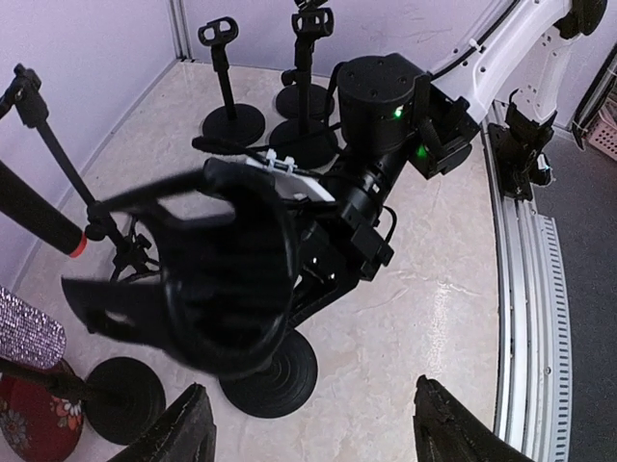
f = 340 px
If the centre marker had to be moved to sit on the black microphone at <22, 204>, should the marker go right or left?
left

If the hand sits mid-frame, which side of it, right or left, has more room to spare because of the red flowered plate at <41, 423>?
right

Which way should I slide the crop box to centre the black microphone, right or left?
left

